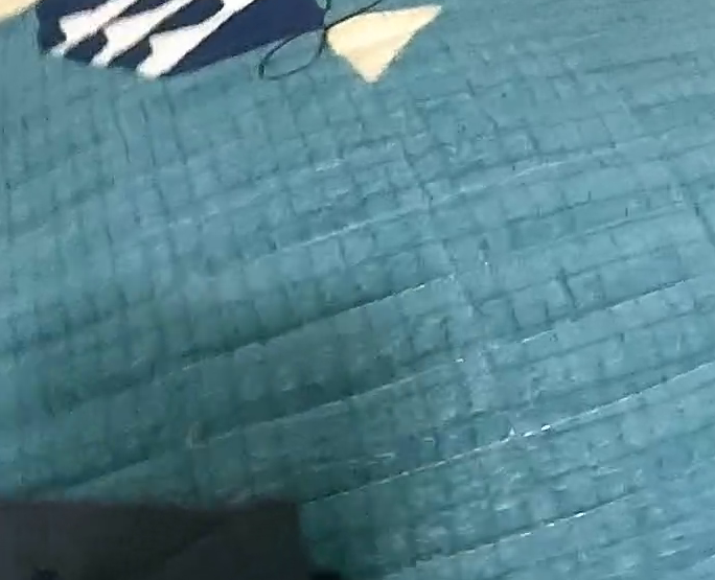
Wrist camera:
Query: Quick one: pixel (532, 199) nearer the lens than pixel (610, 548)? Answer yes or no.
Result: no
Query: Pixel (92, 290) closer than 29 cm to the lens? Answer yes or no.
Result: yes
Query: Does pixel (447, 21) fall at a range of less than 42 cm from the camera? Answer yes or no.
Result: yes
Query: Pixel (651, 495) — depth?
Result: Its depth is about 12.5 cm.
